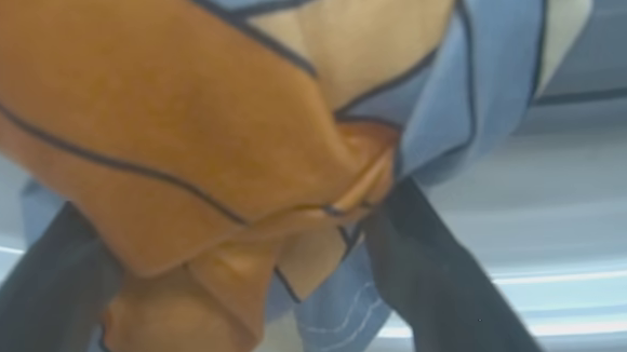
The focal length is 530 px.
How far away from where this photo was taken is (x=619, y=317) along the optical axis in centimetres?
15.8

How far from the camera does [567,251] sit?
15.2 centimetres

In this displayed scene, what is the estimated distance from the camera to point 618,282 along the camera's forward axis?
0.157 meters

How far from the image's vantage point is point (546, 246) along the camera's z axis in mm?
151
